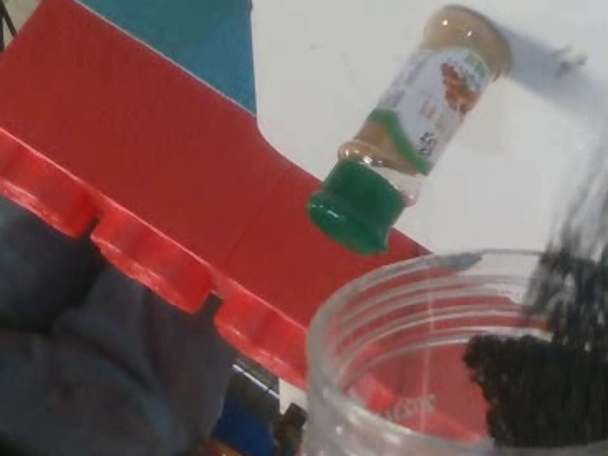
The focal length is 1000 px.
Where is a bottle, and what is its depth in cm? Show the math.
Pixel: (461, 55)
Edges: (335, 239), (485, 18)
Span in the image = sqrt((485 - 335)**2 + (239 - 18)**2) = 267 px
True span ~ 10.4 cm
Depth = focal length * true span / span in the image = 1000 * 10.4 / 267 = 39.0 cm
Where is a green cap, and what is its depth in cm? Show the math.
Pixel: (358, 204)
Edges: (325, 182), (388, 231)
Span in the image = sqrt((388 - 325)**2 + (231 - 182)**2) = 80 px
True span ~ 3.1 cm
Depth = focal length * true span / span in the image = 1000 * 3.1 / 80 = 38.8 cm
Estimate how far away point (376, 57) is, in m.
0.481
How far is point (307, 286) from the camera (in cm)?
93.1
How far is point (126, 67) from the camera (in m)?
0.970
